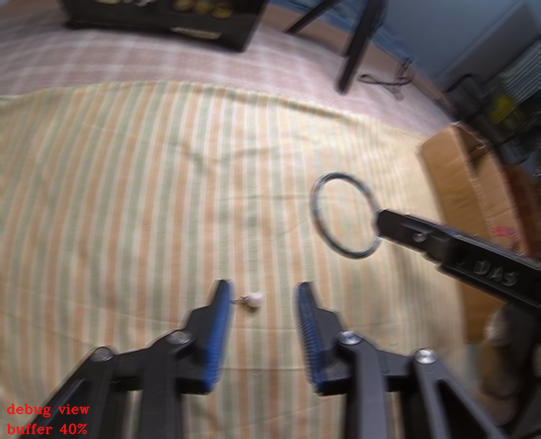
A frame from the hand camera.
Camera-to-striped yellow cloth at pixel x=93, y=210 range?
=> 12.4 centimetres
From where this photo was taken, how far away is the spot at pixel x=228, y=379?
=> 12.1 centimetres
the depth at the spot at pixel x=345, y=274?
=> 17.4 centimetres
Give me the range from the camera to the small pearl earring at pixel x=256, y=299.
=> 14.3 centimetres
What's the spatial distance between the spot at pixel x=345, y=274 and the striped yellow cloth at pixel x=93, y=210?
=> 16.9 centimetres
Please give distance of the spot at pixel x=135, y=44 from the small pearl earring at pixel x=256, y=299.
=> 25.0 centimetres
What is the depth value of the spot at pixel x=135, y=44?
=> 18.2 centimetres
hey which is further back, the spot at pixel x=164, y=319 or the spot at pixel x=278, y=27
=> the spot at pixel x=278, y=27
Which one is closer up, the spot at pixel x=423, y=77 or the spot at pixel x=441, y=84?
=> the spot at pixel x=423, y=77
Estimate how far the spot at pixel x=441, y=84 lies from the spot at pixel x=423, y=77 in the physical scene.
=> 179.6 centimetres
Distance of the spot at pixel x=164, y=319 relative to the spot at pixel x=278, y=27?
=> 37.1 centimetres
